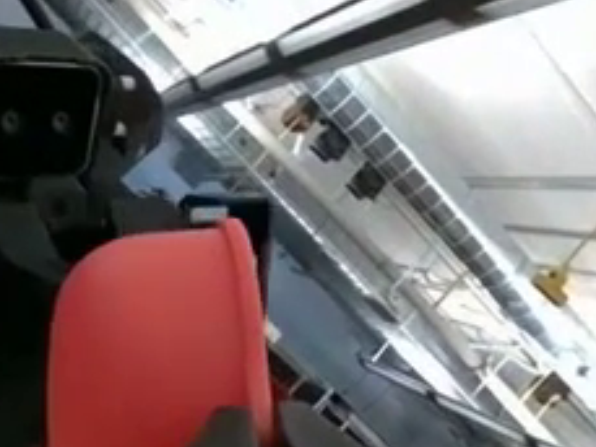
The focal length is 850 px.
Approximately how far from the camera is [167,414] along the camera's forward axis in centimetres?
10.4

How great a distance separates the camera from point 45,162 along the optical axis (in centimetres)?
30.2

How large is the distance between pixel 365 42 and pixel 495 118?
1676mm

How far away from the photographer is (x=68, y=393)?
0.109 m

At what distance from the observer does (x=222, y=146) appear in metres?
4.978

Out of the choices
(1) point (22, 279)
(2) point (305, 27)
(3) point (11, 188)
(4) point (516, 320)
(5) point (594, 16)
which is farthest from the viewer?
(4) point (516, 320)

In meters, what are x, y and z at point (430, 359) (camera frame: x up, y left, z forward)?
(-0.837, -0.780, 5.225)

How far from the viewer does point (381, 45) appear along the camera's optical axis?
2.591 meters

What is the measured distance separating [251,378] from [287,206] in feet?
16.124

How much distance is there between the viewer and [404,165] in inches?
184.29

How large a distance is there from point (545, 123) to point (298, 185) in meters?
1.558

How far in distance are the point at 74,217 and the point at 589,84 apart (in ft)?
11.389

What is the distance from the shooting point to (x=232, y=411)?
0.327 feet

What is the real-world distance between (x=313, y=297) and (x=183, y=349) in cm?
497.0

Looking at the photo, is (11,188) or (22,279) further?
(11,188)

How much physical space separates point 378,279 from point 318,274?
359 millimetres

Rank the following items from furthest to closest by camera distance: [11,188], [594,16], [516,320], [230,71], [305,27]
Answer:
[516,320], [230,71], [594,16], [305,27], [11,188]

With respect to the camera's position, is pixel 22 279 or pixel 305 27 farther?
pixel 305 27

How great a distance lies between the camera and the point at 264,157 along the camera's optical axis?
4988 mm

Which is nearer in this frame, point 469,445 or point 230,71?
point 230,71

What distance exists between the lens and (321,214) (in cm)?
505.4

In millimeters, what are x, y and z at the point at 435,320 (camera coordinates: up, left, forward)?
(-593, -797, 5171)

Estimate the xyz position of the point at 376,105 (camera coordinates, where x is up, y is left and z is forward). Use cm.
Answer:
(60.3, -37.9, 453.8)
